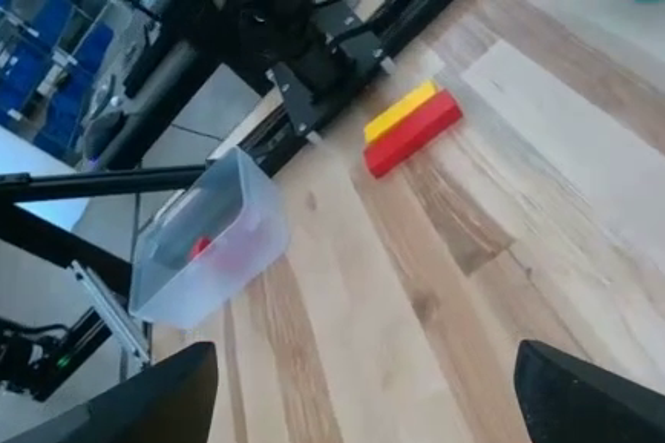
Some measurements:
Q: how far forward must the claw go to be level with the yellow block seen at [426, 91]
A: The remaining forward travel before the fingers are even with the yellow block seen at [426, 91] is 37.2 cm.
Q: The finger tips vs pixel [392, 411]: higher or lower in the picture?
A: In the picture, the finger tips appear higher than pixel [392, 411].
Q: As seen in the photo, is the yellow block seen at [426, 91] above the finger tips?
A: Yes.
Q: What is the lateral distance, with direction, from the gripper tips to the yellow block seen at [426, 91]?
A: Relative to the jaws, the side-to-side position of the yellow block seen at [426, 91] is 8.2 cm to the right.
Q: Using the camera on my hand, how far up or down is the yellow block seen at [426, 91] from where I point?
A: Aligning the fingers with the yellow block seen at [426, 91], as seen in the wrist camera, takes a vertical move of 5.6 cm up.
